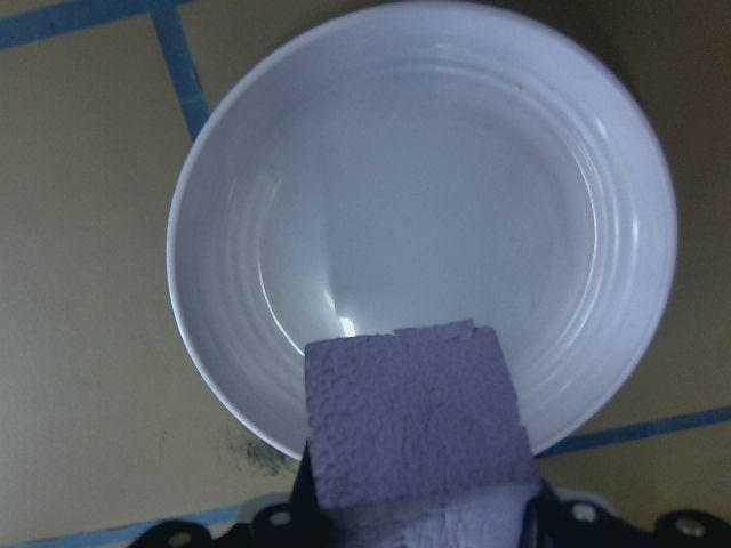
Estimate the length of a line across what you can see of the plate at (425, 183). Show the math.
Real span ≈ 19.2 cm
Edge pixels: (167, 234), (676, 222)
Apparent span = √((676 − 167)² + (234 − 222)²) = 509 px
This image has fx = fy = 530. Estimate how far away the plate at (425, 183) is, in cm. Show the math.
Distance from the camera = focal length × real span / apparent span = 530 × 19.2 / 509 = 20.0 cm
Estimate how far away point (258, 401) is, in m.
0.230
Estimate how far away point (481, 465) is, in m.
0.118
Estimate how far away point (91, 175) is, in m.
0.212
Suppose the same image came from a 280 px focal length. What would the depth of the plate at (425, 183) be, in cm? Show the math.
Distance from the camera = focal length × real span / apparent span = 280 × 19.2 / 509 = 10.6 cm
